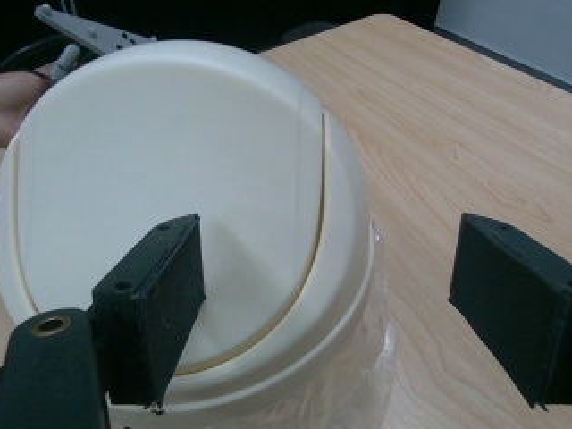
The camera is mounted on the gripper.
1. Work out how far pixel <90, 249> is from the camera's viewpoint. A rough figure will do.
0.12 meters
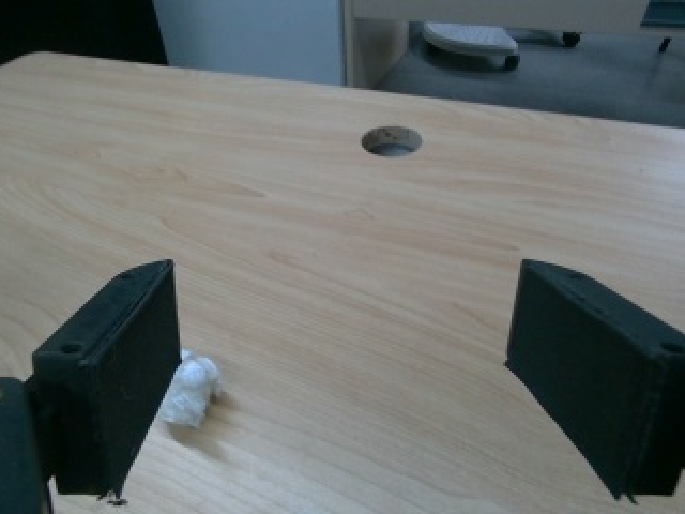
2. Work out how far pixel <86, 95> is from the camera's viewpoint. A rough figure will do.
0.51 meters
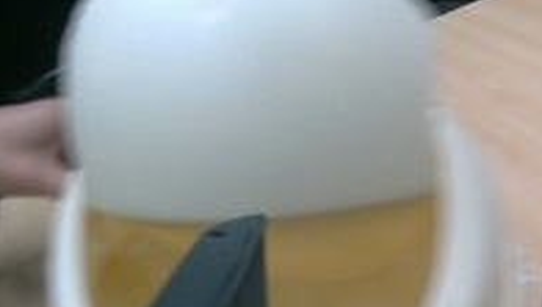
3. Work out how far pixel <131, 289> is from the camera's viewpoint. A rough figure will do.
0.19 meters
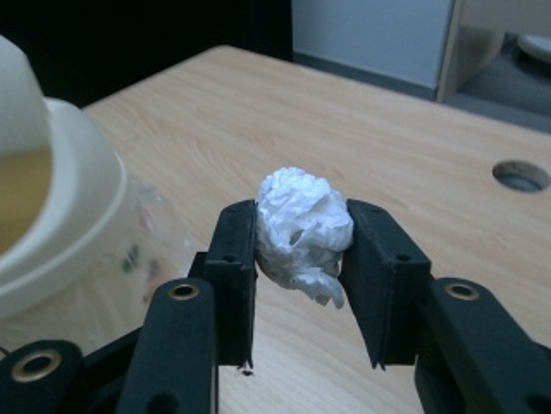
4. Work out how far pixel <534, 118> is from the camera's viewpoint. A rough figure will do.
1.42 meters
